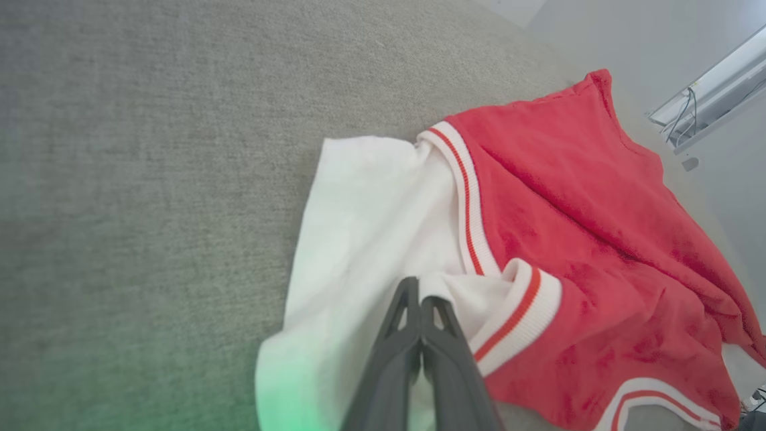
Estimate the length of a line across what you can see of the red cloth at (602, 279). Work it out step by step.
True span ≈ 18.9 cm
Opposite edges: (546, 96), (639, 400)
Span in pixels = √((639 − 546)² + (400 − 96)²) = 318 px
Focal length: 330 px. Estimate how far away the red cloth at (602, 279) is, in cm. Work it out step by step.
Distance = focal length × true span ÷ span in pixels = 330 × 18.9 ÷ 318 = 19.6 cm
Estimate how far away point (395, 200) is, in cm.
11.6
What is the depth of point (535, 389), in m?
0.124
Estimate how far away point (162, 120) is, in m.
0.096
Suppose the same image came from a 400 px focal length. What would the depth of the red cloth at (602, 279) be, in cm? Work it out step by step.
Distance = focal length × true span ÷ span in pixels = 400 × 18.9 ÷ 318 = 23.8 cm
